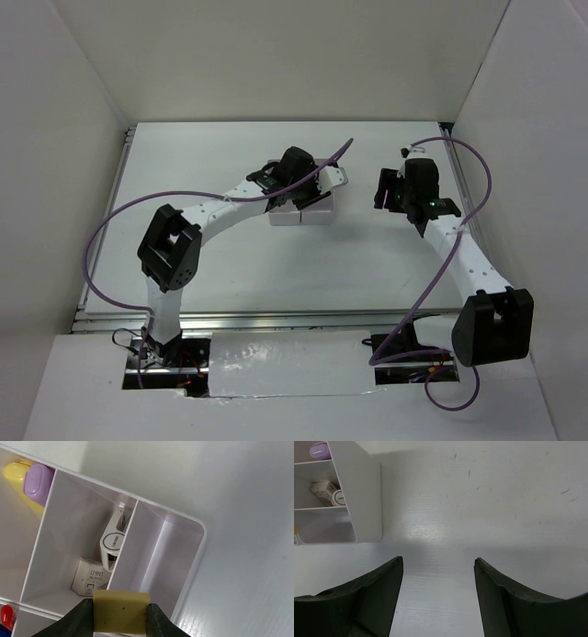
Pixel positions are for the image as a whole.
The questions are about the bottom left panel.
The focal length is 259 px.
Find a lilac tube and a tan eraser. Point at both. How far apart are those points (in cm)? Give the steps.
Lilac tube: pixel (38, 482), depth ≈ 16.0 cm
Tan eraser: pixel (121, 611), depth ≈ 14.5 cm
Difference in the image plane ≈ 9.4 cm
Depth difference = 16.0 − 14.5 = 1.5 cm
Straight-line distance = √(difference in the image plane² + depth difference²) = √(9.4² + 1.5²) = 9.5 cm
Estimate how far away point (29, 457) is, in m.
0.158
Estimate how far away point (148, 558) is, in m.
0.253
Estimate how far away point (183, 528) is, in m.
0.246
